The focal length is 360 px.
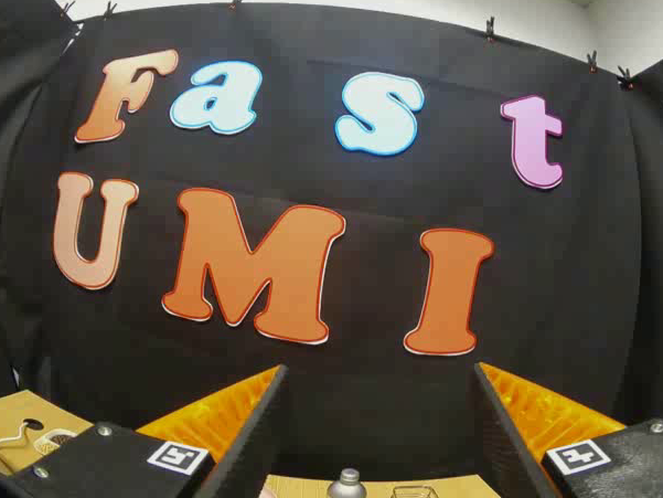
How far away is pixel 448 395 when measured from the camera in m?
0.660

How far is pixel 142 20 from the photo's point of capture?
83.0cm

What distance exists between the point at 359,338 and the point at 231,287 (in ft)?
0.897

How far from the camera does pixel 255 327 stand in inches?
27.24

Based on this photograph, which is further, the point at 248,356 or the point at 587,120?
the point at 587,120

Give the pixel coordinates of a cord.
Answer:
(20, 435)

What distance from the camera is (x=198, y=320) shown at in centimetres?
69.7

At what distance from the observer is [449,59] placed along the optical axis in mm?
787

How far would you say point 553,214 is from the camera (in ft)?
2.363

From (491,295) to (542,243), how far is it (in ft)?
0.613

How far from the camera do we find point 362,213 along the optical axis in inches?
28.14

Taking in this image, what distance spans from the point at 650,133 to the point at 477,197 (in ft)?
2.267

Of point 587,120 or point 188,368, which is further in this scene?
point 587,120

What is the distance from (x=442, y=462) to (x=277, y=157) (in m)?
0.840

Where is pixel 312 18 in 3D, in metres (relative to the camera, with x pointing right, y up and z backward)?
(-0.081, 0.719, -0.806)

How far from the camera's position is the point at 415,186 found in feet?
2.380

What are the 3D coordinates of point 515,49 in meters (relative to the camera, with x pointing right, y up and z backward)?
(0.521, 0.671, -0.804)
